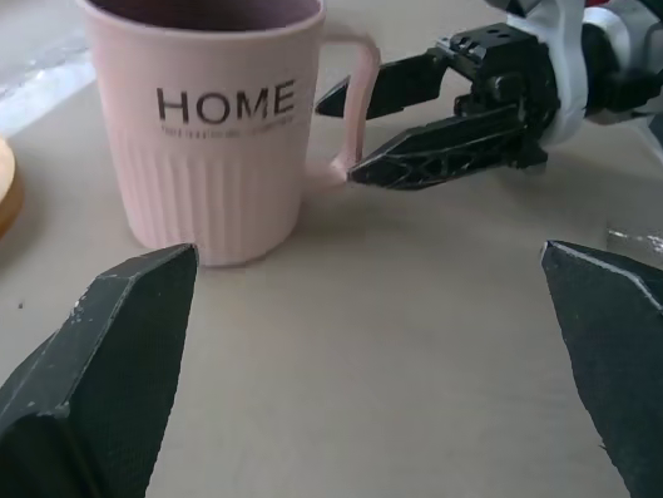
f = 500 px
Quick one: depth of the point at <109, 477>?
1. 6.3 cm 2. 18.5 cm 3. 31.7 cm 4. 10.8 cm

1. 6.3 cm

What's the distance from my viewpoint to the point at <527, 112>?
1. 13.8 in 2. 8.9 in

2. 8.9 in

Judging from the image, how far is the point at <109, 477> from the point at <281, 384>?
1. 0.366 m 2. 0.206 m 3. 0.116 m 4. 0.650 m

3. 0.116 m

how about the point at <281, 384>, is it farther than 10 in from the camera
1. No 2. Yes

1. No

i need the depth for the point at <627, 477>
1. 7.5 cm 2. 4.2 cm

1. 7.5 cm

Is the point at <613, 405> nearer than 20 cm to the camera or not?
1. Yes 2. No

1. Yes

